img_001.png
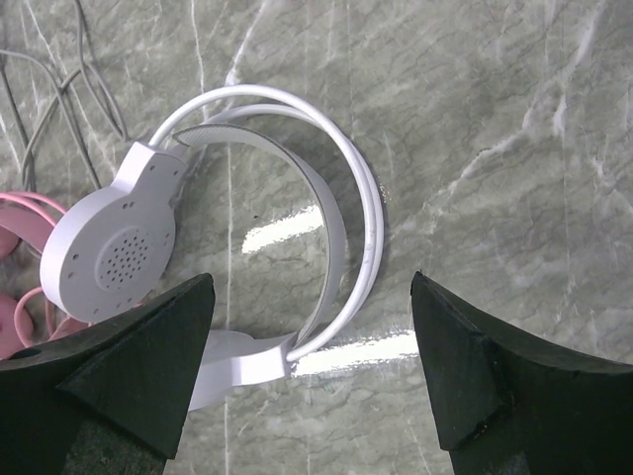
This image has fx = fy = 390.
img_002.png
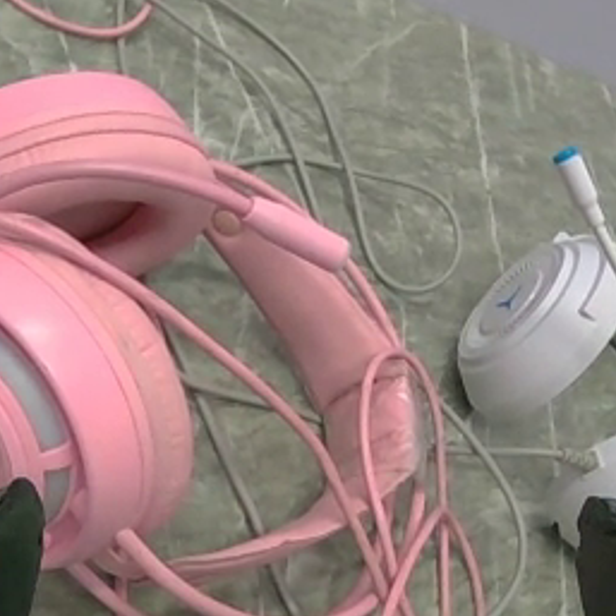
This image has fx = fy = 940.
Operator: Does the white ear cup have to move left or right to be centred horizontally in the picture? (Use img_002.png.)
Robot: Left
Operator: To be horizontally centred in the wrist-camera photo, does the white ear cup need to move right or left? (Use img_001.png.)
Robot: Right
